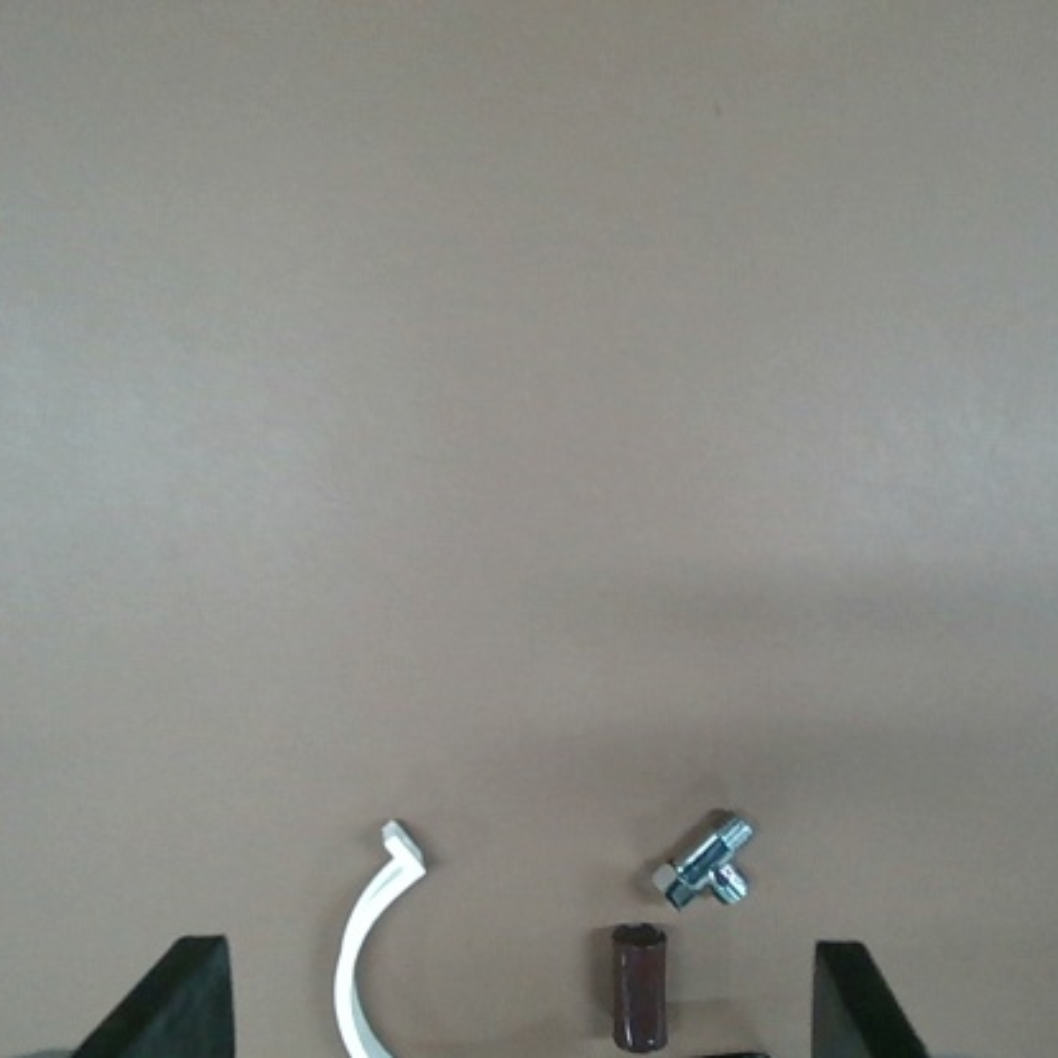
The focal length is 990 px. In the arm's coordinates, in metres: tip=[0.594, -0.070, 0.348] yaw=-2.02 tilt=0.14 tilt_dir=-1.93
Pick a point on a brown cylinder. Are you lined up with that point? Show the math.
Brown cylinder: at (636, 944)
Where the gripper would land: (472, 693)
Offset right in the picture ~ 0.081 m
Offset up in the picture ~ -0.134 m
Picture right, in the arm's axes = (cos(yaw), sin(yaw)) = (cos(-2.02), sin(-2.02)) = (-0.434, -0.901)
Picture up, in the arm's axes = (-sin(yaw), cos(yaw)) = (0.901, -0.434)
Move = offset right * picture right + offset up * picture up = 0.081 * (-0.434, -0.901) + (-0.134) * (0.901, -0.434) = (-0.156, -0.015) m
Goal = tip + move = (0.594, -0.070) + (-0.156, -0.015) = (0.438, -0.085) m
Distance to move = sqrt((-0.156)**2 + (-0.015)**2) = 0.157 m
Lined up (within 0.02 m)? 0.157 >= 0.02, so no
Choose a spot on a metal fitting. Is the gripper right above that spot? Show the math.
Metal fitting: at (710, 868)
Where the gripper would land: (472, 693)
Offset right in the picture ~ 0.122 m
Offset up in the picture ~ -0.096 m
Picture right, in the arm's axes = (cos(yaw), sin(yaw)) = (cos(-2.02), sin(-2.02)) = (-0.434, -0.901)
Picture up, in the arm's axes = (-sin(yaw), cos(yaw)) = (0.901, -0.434)
Move = offset right * picture right + offset up * picture up = 0.122 * (-0.434, -0.901) + (-0.096) * (0.901, -0.434) = (-0.139, -0.068) m
Goal = tip + move = (0.594, -0.070) + (-0.139, -0.068) = (0.455, -0.138) m
Distance to move = sqrt((-0.139)**2 + (-0.068)**2) = 0.155 m
Lined up (within 0.02 m)? 0.155 >= 0.02, so no
